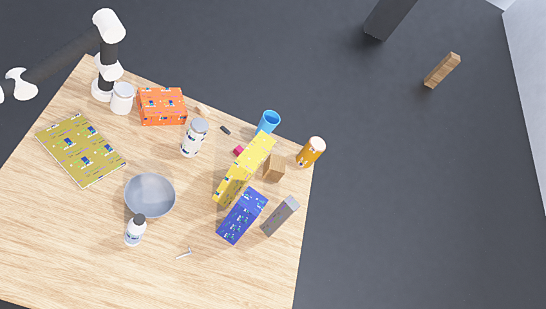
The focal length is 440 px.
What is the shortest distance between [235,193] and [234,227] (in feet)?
0.353

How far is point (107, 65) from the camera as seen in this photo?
1.322 meters

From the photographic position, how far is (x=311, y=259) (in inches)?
95.55

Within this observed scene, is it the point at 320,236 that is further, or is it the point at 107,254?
the point at 320,236

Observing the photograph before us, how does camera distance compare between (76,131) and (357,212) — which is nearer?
(76,131)

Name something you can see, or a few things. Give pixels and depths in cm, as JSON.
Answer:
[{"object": "cup", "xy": [270, 119], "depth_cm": 159.4}, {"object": "block", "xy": [202, 110], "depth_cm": 155.9}, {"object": "bottle", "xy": [135, 230], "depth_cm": 113.8}, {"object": "can", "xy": [310, 152], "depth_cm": 154.6}]

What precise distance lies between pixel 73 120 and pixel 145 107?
8.68 inches

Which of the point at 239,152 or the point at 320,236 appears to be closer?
the point at 239,152

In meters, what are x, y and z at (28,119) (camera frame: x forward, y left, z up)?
(2.220, 1.245, 0.179)

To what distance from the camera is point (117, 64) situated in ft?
4.393

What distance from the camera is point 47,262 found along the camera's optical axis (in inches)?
43.60

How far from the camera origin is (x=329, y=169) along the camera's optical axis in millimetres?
2856

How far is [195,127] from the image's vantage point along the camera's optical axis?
133.6 centimetres

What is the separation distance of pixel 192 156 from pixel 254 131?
285mm

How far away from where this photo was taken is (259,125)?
5.172 ft

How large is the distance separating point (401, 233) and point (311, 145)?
1.537 metres

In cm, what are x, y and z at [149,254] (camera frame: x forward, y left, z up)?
(122.1, 34.5, -28.1)

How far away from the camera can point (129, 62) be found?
268.7cm
